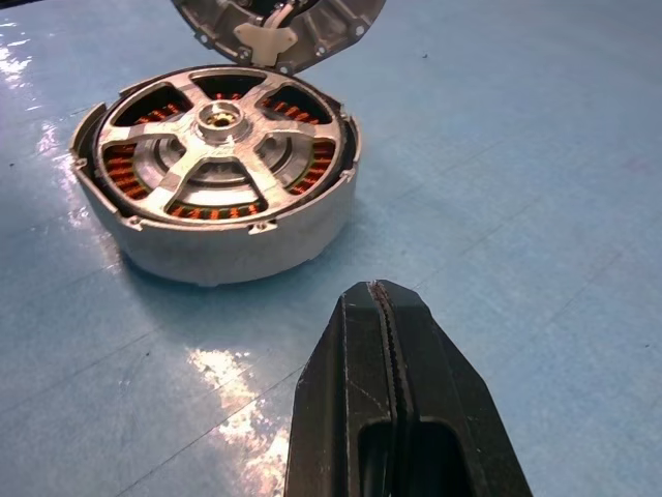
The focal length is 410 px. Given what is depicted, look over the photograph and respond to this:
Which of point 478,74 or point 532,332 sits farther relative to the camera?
point 478,74

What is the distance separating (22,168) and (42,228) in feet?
0.138

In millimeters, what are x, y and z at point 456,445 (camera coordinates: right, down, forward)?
(18, 27, 57)

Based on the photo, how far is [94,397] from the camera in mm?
119

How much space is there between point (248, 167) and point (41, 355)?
0.087 metres

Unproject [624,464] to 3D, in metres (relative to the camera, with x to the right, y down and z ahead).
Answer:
(0.084, 0.061, 0.114)

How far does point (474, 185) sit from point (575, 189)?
4.8 centimetres

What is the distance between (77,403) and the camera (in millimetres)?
117

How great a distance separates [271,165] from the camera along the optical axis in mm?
141

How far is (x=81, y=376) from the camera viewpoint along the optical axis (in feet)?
0.400

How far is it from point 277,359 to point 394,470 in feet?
0.232

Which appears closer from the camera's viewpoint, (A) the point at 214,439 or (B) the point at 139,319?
(A) the point at 214,439

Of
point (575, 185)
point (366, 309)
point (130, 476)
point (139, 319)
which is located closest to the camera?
point (366, 309)

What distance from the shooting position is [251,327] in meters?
0.135

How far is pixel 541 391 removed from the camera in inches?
4.97

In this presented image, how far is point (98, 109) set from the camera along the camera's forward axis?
0.489 feet

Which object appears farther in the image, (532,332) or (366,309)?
(532,332)

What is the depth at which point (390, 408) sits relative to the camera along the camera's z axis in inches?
2.40

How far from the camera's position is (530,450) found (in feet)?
0.378

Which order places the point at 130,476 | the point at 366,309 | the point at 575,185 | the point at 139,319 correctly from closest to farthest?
the point at 366,309 → the point at 130,476 → the point at 139,319 → the point at 575,185

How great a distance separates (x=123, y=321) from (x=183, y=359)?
1.00 inches

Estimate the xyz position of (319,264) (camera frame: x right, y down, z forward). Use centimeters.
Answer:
(-0.2, 0.6, 15.3)

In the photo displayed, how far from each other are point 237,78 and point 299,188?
66mm
